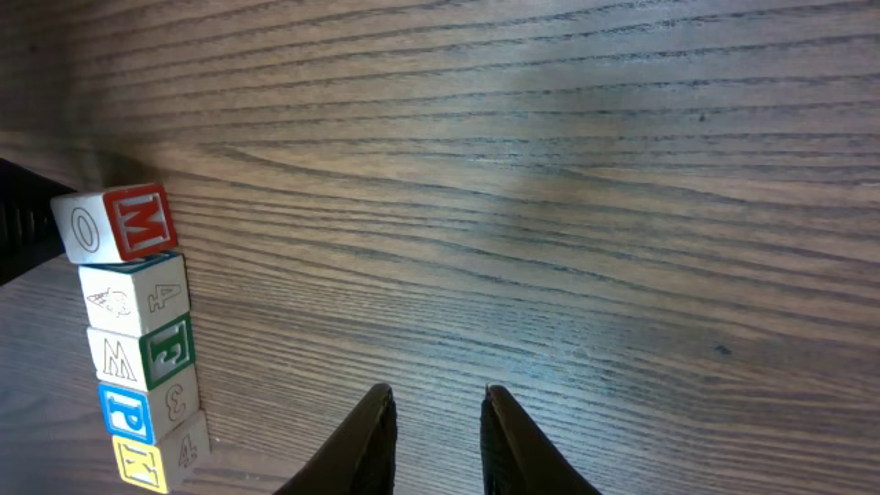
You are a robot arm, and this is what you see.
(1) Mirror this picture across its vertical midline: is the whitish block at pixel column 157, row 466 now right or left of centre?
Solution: right
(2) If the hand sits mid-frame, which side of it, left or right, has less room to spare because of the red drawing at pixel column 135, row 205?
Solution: left
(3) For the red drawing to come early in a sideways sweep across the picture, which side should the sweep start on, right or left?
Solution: left
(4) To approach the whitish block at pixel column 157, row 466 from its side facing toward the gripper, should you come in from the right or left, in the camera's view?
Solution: right
